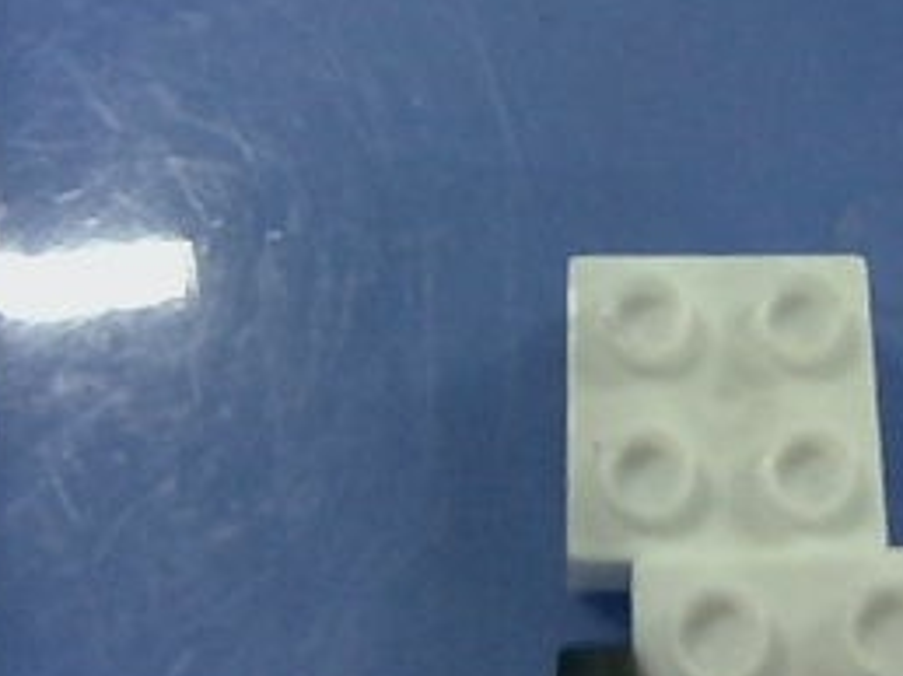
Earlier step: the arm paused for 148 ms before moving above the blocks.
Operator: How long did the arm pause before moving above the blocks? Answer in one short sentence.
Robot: The arm paused for 148 ms.
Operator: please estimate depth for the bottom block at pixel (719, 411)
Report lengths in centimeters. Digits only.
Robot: 16.5
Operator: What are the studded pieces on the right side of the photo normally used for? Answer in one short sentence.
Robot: They are toy bricks, normally used for building things by snapping them together.
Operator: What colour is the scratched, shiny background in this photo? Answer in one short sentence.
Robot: The background is blue.
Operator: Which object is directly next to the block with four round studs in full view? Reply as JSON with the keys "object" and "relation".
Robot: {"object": "another white studded block, partly cut off by the photo's edge", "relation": "next to"}
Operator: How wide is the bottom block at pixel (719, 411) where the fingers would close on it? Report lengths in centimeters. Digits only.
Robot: 3.1
